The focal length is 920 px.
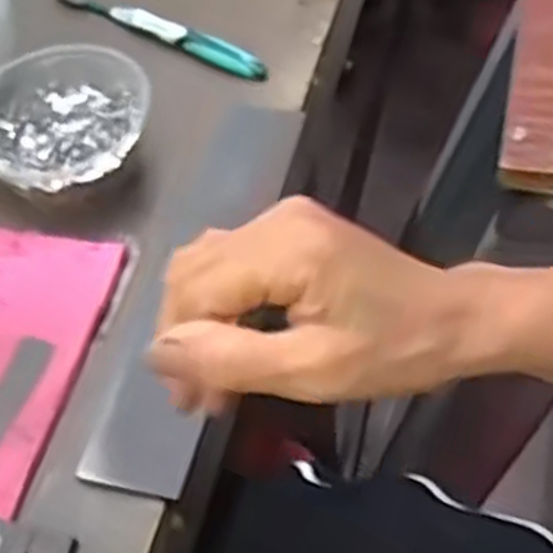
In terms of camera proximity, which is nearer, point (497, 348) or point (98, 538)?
point (497, 348)

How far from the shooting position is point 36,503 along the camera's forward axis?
0.419 m

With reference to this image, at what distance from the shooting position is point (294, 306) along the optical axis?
1.040 feet

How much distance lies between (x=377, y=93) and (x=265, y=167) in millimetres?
1015

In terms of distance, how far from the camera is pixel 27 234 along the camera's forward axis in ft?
1.639

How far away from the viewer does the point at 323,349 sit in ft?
1.018

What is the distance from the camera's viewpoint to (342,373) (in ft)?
1.020

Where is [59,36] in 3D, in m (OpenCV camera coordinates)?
(-0.153, -0.170, 0.635)

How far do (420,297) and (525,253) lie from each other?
32.2 centimetres

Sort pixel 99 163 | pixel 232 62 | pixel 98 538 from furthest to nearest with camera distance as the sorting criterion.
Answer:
pixel 232 62
pixel 99 163
pixel 98 538

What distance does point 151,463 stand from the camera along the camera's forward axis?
16.37 inches

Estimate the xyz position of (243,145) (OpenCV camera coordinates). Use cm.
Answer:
(-1.8, -7.2, 50.1)

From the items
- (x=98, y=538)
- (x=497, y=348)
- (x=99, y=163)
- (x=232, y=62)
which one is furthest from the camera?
(x=232, y=62)

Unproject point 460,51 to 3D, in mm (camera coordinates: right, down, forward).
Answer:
(301, -370, 1512)

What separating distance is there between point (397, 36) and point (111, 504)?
3.988 feet

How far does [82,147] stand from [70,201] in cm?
3.5

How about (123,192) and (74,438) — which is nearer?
(74,438)

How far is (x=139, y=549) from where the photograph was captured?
403mm

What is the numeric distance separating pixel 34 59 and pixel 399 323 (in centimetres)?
31.9

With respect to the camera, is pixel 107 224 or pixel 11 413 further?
pixel 107 224

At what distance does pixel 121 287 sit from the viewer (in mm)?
480

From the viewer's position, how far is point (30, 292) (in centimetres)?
47.3

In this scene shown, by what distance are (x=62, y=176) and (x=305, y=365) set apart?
231 millimetres
